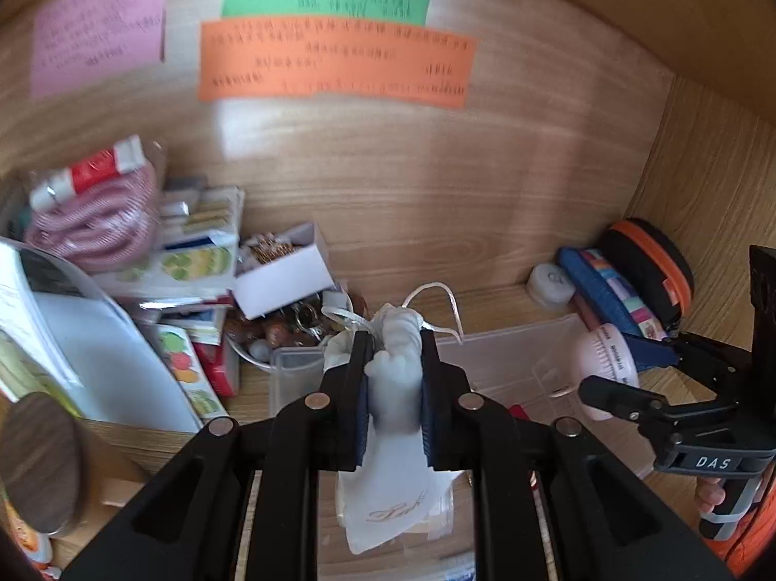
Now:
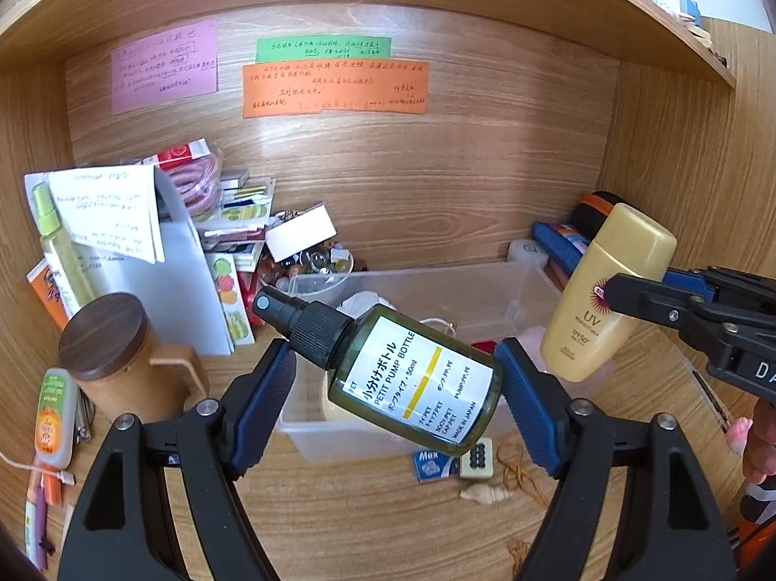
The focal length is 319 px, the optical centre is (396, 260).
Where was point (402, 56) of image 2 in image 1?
[442, 25]
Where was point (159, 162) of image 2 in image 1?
[72, 182]
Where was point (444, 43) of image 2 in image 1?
[500, 16]
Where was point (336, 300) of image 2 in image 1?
hidden
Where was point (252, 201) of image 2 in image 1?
[208, 239]
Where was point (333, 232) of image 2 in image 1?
[325, 282]
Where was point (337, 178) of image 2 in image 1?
[332, 190]
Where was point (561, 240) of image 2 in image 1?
[593, 276]
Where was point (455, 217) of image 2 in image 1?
[478, 241]
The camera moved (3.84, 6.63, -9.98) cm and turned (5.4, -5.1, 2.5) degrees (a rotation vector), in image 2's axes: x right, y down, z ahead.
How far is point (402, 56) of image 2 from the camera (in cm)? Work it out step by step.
In image 1: (442, 25)
Lens distortion: too large to triangulate
Depth ≈ 30.3 cm
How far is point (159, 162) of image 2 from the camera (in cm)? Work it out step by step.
In image 1: (72, 182)
Lens distortion: too large to triangulate
Depth ≈ 23.3 cm
